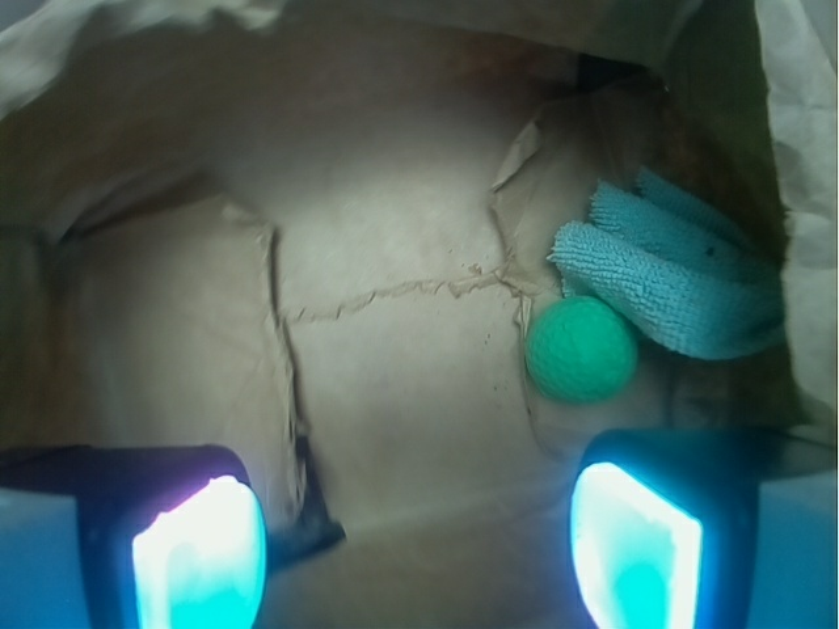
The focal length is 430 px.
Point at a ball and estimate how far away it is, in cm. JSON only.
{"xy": [581, 353], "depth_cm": 14.9}
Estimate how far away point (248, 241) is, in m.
0.201
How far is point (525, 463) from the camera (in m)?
0.186
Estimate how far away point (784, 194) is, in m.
0.076
